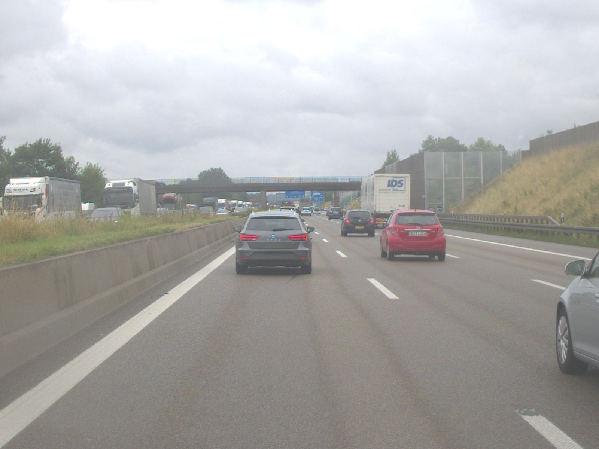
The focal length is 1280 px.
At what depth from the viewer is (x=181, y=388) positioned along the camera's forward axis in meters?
10.7

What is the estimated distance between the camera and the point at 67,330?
45.9 feet

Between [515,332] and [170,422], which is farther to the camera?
[515,332]

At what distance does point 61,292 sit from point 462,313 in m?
6.59

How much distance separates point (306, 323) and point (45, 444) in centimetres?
877

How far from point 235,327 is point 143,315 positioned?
2.04 meters

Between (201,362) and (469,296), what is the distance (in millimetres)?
10151

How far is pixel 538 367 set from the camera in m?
12.4

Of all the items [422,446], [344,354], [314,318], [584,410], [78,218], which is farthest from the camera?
[78,218]

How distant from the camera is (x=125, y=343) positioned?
14.2m

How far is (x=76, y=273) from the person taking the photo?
15.4 metres

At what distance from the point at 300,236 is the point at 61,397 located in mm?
17073

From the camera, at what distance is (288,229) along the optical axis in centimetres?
2724

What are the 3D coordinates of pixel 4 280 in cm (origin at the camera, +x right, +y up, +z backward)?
(-269, -50, -1168)

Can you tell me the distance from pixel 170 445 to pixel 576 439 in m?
2.68

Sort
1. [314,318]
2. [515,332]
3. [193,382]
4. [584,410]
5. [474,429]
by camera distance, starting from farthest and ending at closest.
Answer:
1. [314,318]
2. [515,332]
3. [193,382]
4. [584,410]
5. [474,429]

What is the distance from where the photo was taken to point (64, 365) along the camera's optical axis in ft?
39.9

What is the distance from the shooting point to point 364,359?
1320 cm

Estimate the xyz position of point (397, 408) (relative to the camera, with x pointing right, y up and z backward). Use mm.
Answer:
(747, -1400, -9831)

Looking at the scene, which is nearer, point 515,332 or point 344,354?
point 344,354

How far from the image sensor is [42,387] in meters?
10.8

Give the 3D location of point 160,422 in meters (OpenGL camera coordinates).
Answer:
(-0.99, -1.39, -9.09)
